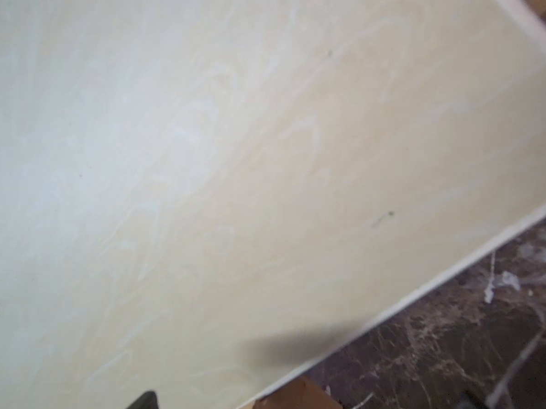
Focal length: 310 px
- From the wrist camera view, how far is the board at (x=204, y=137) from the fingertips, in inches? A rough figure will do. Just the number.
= 3
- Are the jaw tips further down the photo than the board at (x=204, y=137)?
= yes
